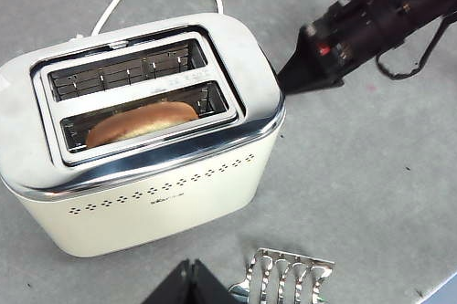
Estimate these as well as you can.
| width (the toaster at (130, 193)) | 24.0 cm |
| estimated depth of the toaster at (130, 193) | 34.2 cm |
